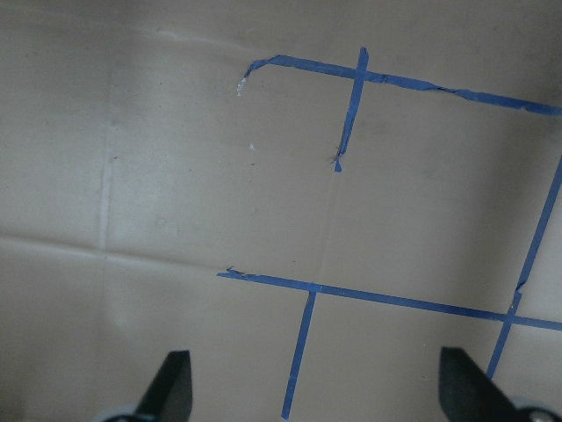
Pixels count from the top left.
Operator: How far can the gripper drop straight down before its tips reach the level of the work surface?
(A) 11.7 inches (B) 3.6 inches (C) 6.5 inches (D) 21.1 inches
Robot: A
